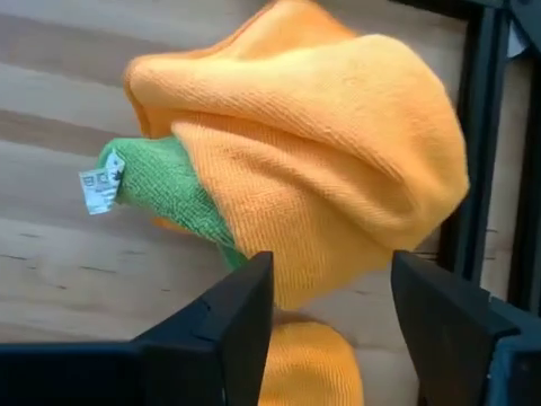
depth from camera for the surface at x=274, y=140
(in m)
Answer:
0.166
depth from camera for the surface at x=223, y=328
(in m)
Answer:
0.063
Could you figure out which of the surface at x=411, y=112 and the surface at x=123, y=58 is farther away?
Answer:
surface at x=123, y=58
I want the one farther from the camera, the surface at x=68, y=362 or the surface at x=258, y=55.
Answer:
surface at x=258, y=55
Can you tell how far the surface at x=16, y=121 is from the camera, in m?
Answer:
0.222
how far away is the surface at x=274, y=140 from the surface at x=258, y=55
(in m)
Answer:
0.077
